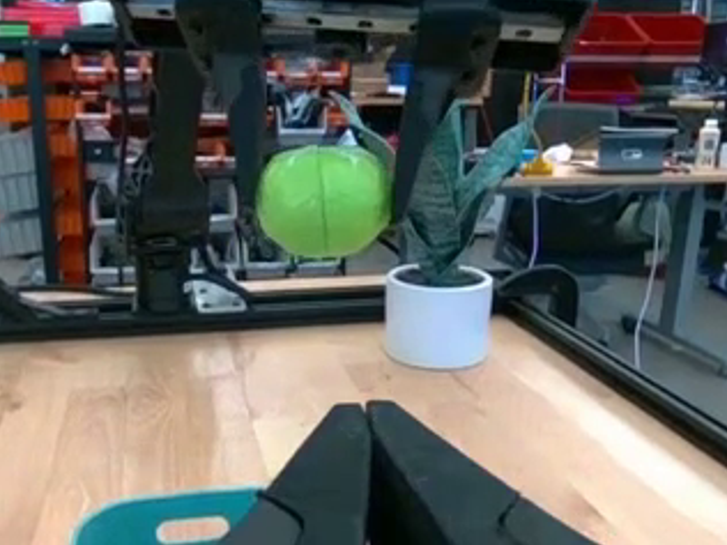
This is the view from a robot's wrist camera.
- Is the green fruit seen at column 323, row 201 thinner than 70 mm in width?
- Yes.
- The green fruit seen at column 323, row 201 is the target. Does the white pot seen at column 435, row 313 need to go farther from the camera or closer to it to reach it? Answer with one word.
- Closer.
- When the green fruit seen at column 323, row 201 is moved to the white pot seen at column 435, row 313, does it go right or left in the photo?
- Right.
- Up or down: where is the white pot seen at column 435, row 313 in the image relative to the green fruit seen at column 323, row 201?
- Down.
